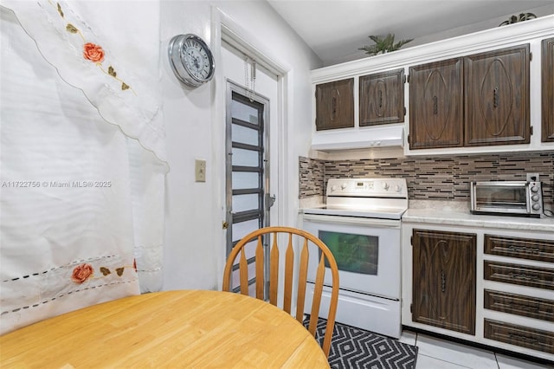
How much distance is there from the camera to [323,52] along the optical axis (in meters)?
2.92

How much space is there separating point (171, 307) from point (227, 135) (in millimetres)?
1161

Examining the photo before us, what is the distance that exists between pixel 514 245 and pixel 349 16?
208cm

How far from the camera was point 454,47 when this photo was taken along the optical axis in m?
2.20

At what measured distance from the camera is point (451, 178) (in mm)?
2498

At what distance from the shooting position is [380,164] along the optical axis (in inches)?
110

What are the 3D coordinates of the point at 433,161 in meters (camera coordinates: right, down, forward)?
(1.46, -0.21, 2.57)

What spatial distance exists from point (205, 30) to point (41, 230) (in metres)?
1.22

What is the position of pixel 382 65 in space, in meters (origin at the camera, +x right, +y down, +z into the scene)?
(0.94, -1.07, 2.47)

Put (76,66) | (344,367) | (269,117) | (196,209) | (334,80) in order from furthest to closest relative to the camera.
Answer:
(334,80), (269,117), (344,367), (196,209), (76,66)

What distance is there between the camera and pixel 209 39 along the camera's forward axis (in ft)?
4.94

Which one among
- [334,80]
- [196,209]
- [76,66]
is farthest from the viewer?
[334,80]

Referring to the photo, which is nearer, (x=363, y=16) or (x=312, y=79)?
(x=363, y=16)

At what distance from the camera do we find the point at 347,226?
2.30m

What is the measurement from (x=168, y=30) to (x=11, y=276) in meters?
1.11

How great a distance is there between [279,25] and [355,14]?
0.63 meters

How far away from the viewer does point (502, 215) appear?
2.10 meters

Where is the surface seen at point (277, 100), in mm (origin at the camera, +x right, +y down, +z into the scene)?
(4, -725, 2363)

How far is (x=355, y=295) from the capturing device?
7.42ft

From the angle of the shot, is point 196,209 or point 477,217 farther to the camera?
point 477,217

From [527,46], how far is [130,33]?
2586 millimetres

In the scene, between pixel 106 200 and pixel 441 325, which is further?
pixel 441 325

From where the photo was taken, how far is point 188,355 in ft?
2.11
